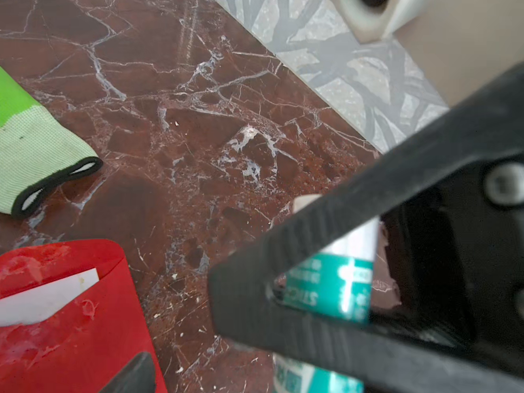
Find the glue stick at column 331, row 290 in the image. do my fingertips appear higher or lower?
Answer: lower
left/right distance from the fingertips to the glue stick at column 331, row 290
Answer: right by 1.8 cm
